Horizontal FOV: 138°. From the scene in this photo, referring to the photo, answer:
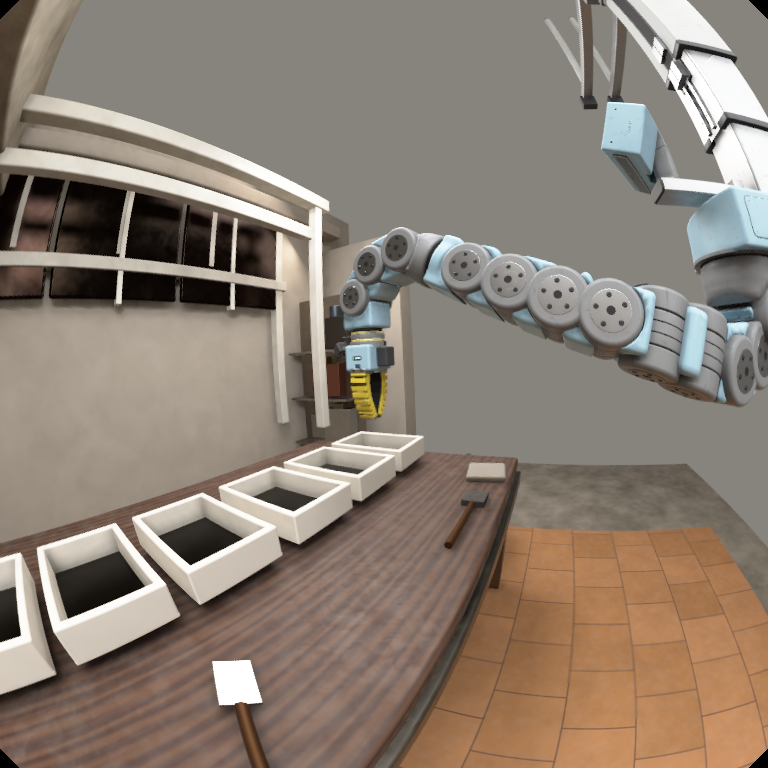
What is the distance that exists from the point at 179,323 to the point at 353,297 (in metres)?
1.83

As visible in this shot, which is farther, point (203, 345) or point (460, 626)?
point (203, 345)

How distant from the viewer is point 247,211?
1.69 metres

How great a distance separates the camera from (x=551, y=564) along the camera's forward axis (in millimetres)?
1544

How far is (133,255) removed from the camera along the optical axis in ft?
4.55

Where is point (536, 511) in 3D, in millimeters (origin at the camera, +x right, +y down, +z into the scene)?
(1243, 1039, 2257)

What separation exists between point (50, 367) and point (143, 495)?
96.9 centimetres

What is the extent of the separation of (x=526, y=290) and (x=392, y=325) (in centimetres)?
254.7

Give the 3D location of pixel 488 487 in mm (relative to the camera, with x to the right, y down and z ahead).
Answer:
(395, 391, 1120)

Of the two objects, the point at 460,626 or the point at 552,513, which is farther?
the point at 552,513

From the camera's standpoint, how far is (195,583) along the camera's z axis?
1.537 ft

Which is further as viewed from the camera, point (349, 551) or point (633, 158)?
point (349, 551)

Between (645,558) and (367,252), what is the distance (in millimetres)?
2258

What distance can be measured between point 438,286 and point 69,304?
196.6 centimetres

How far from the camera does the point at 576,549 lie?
64.04 inches

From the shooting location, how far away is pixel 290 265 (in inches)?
107.63

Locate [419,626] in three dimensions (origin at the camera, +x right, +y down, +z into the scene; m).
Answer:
(0.067, 0.460, 0.482)

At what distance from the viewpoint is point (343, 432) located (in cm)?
261.1

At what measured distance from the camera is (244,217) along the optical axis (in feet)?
5.61

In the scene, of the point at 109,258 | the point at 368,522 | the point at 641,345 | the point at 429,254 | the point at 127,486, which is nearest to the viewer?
the point at 641,345

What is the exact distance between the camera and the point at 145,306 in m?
1.57

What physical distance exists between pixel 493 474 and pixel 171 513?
1.14 m

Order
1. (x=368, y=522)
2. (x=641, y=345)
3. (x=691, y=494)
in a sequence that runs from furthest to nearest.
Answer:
(x=691, y=494) → (x=368, y=522) → (x=641, y=345)
